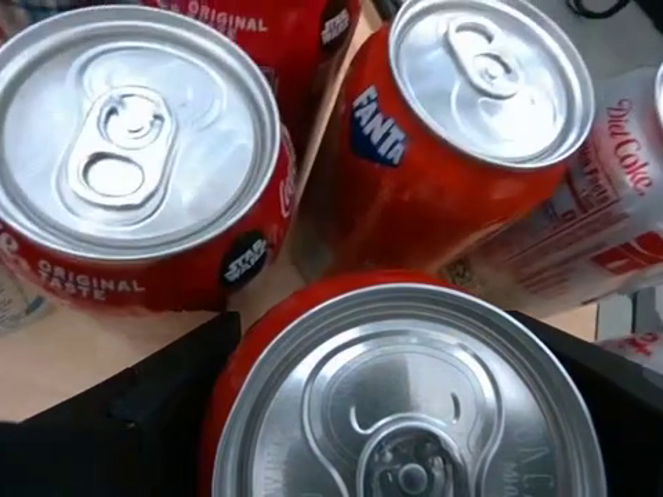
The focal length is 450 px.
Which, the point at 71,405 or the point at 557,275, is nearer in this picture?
the point at 71,405

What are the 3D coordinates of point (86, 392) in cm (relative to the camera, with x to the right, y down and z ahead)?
(-3.7, 2.2, 6.7)

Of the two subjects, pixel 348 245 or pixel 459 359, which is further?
pixel 348 245

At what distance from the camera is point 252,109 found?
92 mm

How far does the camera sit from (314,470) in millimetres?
64

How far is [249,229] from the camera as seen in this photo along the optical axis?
0.092 m

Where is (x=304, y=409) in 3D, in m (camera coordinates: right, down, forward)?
(-0.004, 0.024, 0.066)

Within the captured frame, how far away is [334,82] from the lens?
14.5 centimetres

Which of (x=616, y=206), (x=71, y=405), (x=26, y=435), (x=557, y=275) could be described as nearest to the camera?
(x=26, y=435)

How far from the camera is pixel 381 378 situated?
0.068 metres

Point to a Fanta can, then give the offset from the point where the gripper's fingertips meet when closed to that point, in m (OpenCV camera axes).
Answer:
[462,124], offset (0.019, -0.048, -0.007)

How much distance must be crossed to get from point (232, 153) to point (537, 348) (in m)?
0.065

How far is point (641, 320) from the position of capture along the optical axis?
203mm

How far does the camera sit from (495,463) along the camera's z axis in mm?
65

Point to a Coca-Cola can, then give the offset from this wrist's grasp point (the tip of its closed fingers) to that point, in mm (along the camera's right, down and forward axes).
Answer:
(122, 152), offset (-49, -37, -27)

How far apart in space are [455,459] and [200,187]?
64 millimetres

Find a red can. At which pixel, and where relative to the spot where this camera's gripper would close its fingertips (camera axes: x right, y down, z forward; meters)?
(413, 401), offset (0.001, 0.004, -0.042)

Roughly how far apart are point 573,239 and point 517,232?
0.91 inches

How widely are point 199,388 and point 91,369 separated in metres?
0.123

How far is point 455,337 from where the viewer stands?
71 millimetres
